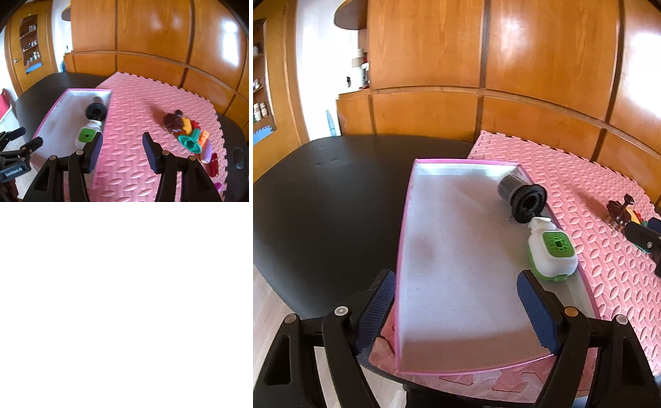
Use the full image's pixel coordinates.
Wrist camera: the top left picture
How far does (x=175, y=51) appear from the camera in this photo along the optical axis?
1.097ft

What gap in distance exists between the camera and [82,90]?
0.328 meters

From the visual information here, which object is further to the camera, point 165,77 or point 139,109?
point 165,77

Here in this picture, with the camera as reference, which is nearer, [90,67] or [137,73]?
[137,73]

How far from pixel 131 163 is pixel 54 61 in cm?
207.7

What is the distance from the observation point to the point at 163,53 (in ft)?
1.211

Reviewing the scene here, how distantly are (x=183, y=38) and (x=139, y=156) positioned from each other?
48.6cm

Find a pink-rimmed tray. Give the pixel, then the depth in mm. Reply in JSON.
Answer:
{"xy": [51, 108], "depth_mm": 243}

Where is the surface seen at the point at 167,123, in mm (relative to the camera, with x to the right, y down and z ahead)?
(116, 37, 226)

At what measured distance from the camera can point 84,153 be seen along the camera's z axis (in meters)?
0.072

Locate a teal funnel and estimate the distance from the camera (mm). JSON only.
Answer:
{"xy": [190, 142], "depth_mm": 190}

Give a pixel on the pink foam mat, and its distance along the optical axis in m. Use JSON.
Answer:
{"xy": [140, 108], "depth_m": 0.305}

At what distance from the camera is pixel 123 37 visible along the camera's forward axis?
391 mm

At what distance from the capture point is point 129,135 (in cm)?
23.1

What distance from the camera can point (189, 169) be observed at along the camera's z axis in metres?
0.049

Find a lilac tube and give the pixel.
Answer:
(207, 152)

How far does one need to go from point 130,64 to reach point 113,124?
367 millimetres

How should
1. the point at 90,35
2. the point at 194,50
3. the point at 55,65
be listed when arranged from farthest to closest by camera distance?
1. the point at 55,65
2. the point at 90,35
3. the point at 194,50

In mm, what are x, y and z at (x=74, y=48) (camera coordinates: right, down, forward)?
(-353, -444, 543)

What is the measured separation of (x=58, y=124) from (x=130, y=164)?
8.84 inches

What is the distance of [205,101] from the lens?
0.357 m
